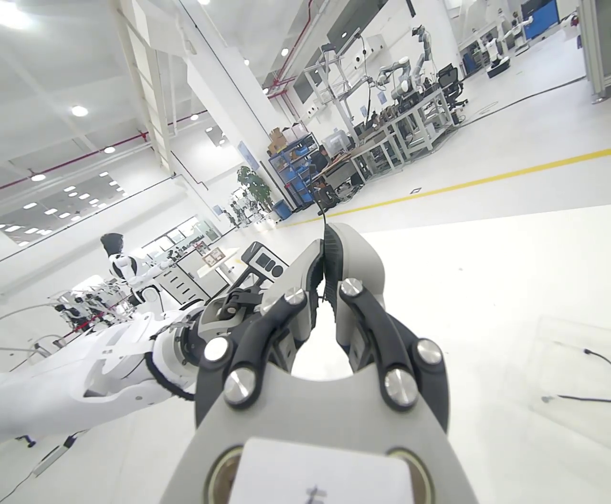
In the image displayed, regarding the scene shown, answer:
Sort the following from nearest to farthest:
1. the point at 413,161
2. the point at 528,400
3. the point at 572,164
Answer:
the point at 528,400
the point at 572,164
the point at 413,161

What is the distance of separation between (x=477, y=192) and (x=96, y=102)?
779.6cm

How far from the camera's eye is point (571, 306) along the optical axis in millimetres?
282

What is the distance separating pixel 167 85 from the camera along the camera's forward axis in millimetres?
5128

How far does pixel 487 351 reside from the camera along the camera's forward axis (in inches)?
11.50

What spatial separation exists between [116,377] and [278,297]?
11.95 inches

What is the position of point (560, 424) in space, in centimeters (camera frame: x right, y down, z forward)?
(23.4, 18.7, 20.8)

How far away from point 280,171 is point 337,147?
4.759 ft

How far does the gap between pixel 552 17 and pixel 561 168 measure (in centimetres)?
589.2

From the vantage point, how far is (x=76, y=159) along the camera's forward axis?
217.28 inches

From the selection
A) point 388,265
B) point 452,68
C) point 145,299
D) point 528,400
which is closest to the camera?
point 528,400

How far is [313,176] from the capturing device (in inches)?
186.31

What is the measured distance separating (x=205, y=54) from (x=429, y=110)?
14.726 feet

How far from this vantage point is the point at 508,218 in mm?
473

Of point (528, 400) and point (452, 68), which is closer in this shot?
point (528, 400)

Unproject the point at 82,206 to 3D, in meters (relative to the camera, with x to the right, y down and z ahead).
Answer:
(-6.443, -0.766, 5.682)

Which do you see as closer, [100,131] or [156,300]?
[156,300]

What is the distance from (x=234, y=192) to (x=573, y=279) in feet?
22.762

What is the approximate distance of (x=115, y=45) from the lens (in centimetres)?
425.7

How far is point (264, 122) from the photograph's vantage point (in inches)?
187.45

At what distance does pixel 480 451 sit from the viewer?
22.3cm

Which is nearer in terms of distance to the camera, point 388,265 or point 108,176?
point 388,265

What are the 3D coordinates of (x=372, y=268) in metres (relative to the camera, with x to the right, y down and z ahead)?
(0.022, 0.015, 0.096)
